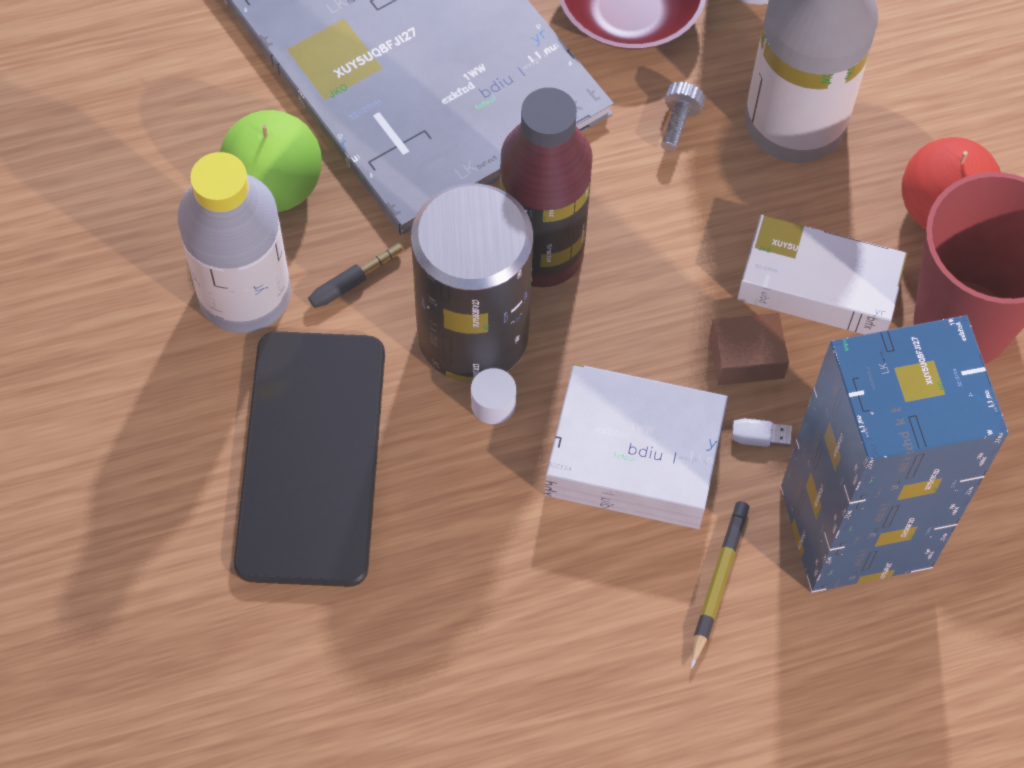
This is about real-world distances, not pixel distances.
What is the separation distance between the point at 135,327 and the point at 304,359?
10.5cm

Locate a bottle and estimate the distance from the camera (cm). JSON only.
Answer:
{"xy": [550, 182], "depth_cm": 111.2}

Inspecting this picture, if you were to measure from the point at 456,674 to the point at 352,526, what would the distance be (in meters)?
0.103

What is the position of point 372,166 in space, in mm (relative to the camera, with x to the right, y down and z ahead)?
(-85, -133, 1234)

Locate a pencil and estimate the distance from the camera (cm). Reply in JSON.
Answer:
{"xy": [719, 578], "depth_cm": 112.5}

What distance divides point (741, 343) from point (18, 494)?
16.68 inches

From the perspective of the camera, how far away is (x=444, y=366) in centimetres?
117.1

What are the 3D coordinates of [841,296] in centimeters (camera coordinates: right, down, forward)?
(19.3, -5.1, 118.4)

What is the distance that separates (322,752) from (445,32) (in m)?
0.466

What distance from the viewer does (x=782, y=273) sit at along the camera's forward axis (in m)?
1.191

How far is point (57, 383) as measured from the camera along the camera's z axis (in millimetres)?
1181

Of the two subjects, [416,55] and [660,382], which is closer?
[660,382]

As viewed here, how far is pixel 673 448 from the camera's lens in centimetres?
113.5

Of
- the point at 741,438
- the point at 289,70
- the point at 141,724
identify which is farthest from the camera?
the point at 289,70

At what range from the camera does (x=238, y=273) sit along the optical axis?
1.133 meters

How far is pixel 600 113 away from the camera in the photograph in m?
1.262

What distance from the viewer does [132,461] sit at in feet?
3.807

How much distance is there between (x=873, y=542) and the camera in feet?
3.526

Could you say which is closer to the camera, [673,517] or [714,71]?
[673,517]
